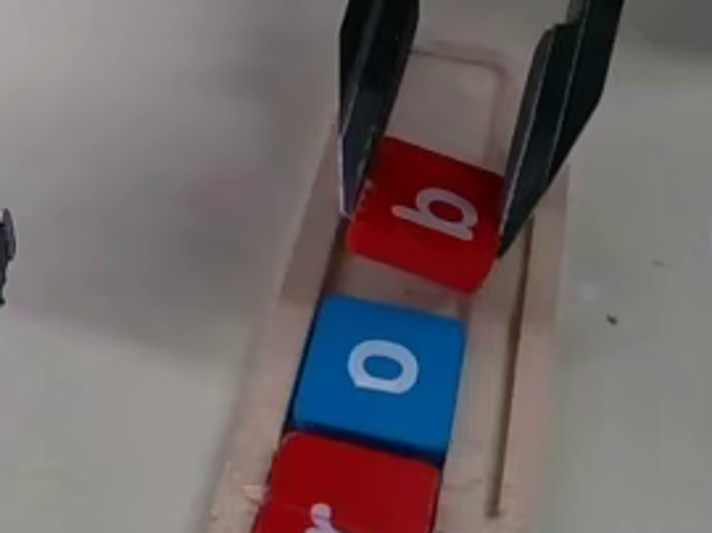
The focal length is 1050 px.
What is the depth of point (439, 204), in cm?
23.0
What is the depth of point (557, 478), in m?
0.20
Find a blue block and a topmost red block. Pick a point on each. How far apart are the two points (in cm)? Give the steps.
Blue block: at (381, 365), depth ~ 21.5 cm
Topmost red block: at (425, 220), depth ~ 22.7 cm
Difference in the image plane ~ 3.1 cm
Depth difference = 22.7 - 21.5 = 1.2 cm
Straight-line distance = sqrt(difference in the image plane**2 + depth difference**2) = sqrt(3.1**2 + 1.2**2) = 3.3 cm
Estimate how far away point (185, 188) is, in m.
0.25
